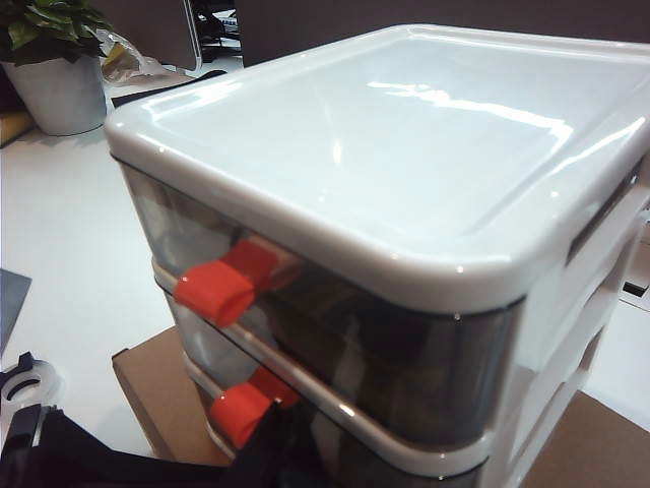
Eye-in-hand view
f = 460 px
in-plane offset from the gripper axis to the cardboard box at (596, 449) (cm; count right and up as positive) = 12.6, -10.4
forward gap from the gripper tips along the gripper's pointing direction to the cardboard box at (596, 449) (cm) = 6.8
